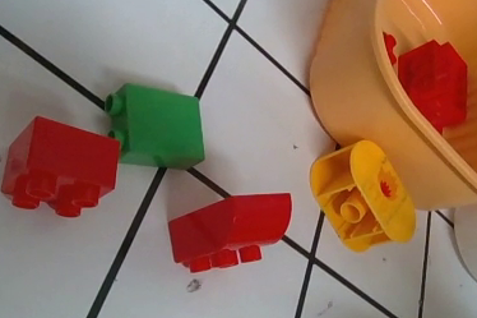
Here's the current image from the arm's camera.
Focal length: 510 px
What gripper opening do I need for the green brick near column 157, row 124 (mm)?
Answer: 41
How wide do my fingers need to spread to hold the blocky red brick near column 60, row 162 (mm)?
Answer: 40
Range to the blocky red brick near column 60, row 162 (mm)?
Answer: 170
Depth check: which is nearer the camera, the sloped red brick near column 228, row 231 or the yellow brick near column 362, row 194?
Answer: sloped red brick
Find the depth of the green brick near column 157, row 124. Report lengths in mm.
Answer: 219
